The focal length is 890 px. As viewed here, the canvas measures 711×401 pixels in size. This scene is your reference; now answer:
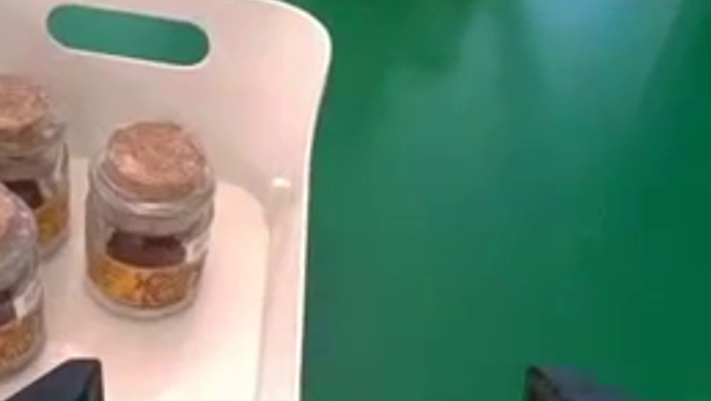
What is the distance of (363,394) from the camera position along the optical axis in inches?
11.73

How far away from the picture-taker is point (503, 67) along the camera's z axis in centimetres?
46.3

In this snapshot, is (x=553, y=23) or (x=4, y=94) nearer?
(x=4, y=94)

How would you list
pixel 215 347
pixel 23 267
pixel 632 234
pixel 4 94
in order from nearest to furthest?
1. pixel 23 267
2. pixel 4 94
3. pixel 215 347
4. pixel 632 234

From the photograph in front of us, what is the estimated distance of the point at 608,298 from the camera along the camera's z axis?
0.359 metres

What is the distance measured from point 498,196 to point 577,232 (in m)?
0.035

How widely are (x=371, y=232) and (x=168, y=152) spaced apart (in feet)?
0.369

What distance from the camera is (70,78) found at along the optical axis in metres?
0.315

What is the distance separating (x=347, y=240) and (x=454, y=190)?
60mm

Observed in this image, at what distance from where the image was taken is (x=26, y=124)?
265mm

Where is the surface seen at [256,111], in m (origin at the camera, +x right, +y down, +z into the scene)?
(-0.037, -0.032, 0.326)

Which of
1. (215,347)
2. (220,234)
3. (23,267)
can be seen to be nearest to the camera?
(23,267)

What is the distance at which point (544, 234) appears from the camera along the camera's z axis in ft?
1.239

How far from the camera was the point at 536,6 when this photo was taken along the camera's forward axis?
0.515 metres

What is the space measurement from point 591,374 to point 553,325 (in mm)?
23

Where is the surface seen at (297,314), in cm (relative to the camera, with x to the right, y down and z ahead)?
(-1.6, 3.1, 23.8)

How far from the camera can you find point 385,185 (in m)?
0.378

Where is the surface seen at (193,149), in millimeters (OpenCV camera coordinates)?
(-50, -16, 271)

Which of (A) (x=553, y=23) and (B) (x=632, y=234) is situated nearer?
(B) (x=632, y=234)

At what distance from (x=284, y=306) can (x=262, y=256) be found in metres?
0.063

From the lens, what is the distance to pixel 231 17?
30.5cm

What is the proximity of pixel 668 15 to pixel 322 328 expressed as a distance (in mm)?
327

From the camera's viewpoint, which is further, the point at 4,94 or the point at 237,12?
the point at 237,12
